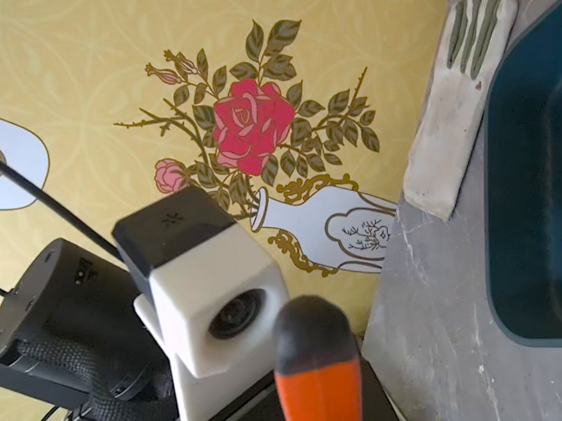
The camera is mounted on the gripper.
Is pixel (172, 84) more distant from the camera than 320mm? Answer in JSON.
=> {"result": true}
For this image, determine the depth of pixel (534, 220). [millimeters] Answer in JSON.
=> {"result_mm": 351}
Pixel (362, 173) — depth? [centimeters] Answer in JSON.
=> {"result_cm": 69.8}
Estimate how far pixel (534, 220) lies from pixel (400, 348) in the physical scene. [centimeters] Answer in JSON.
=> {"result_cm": 27.6}
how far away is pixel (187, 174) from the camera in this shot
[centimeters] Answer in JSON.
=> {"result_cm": 66.9}
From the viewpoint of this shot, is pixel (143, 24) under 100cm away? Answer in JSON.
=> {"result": true}
